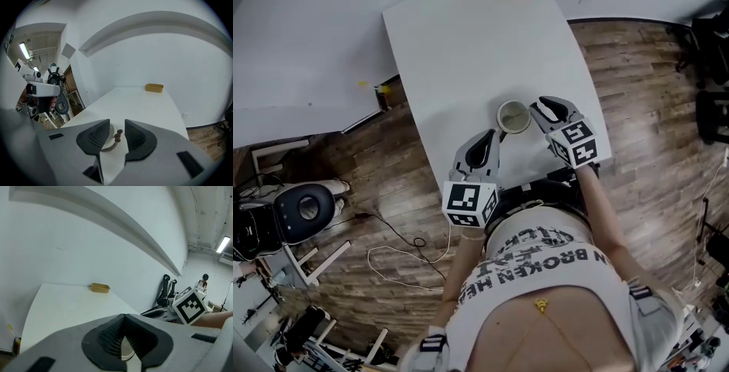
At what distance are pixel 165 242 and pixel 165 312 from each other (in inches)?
54.18

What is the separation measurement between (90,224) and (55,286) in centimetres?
57.8

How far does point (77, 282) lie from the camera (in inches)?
25.31

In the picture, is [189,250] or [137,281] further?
[189,250]

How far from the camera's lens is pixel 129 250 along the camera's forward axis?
87.8 centimetres

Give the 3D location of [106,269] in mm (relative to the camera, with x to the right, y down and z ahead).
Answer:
(-107, -96, 777)

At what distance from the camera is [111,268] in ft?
2.652

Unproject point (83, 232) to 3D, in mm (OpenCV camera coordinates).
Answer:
(-280, -386, 541)

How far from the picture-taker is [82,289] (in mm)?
624

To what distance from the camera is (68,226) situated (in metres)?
0.459

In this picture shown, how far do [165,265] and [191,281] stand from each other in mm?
3235

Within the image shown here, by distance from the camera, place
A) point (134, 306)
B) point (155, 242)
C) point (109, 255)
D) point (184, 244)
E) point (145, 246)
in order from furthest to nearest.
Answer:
point (184, 244) → point (134, 306) → point (145, 246) → point (155, 242) → point (109, 255)

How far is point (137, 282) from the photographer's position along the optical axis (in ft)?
3.792

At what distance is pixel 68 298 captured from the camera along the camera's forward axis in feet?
1.441

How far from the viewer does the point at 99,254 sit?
2.252ft

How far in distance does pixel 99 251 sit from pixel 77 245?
0.202 metres

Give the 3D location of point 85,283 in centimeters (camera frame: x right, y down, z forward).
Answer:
(-29.0, 4.5, 69.3)

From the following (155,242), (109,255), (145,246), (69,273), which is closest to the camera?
(69,273)

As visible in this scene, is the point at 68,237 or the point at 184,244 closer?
the point at 68,237

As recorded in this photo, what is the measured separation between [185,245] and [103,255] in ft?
11.696

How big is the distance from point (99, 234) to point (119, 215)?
263 millimetres

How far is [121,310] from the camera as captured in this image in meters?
0.481

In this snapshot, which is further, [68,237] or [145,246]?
[145,246]
